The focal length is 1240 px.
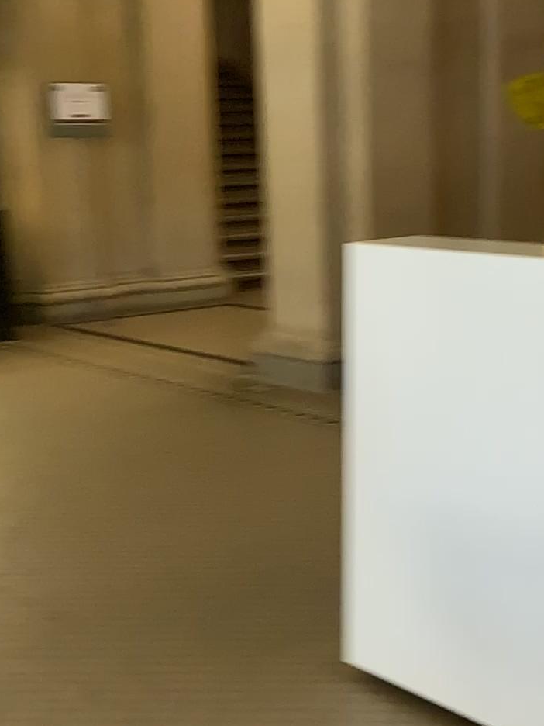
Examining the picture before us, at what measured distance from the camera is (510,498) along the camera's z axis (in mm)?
2679

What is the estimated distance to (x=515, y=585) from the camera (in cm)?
272

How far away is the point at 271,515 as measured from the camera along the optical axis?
469 cm

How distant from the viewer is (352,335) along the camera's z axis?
298cm

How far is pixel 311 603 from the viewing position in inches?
150

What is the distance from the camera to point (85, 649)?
352cm

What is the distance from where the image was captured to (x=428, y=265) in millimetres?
2754
